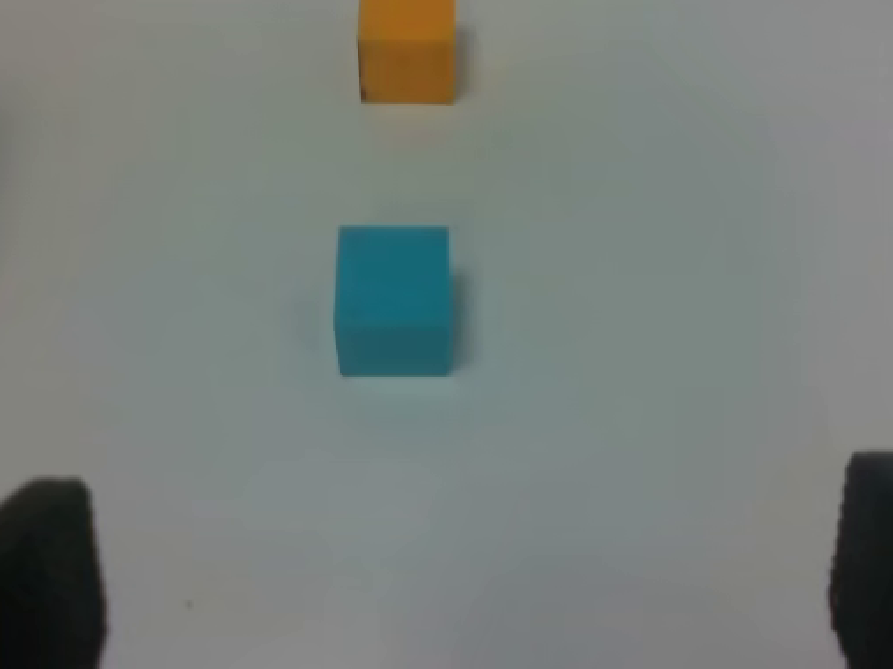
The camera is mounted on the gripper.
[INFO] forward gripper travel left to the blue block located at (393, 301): 23.9 cm
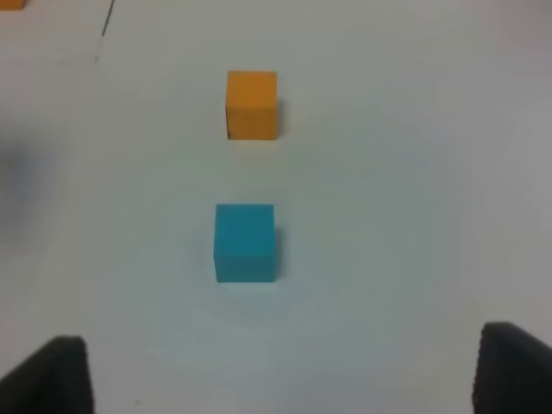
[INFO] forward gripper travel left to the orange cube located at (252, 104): 35.3 cm
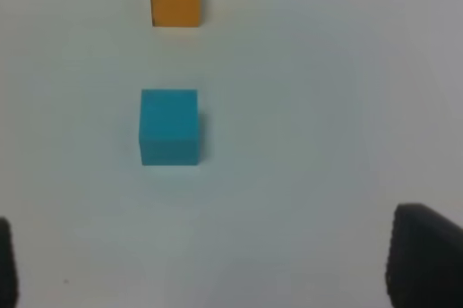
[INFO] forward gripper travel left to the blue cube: 23.9 cm
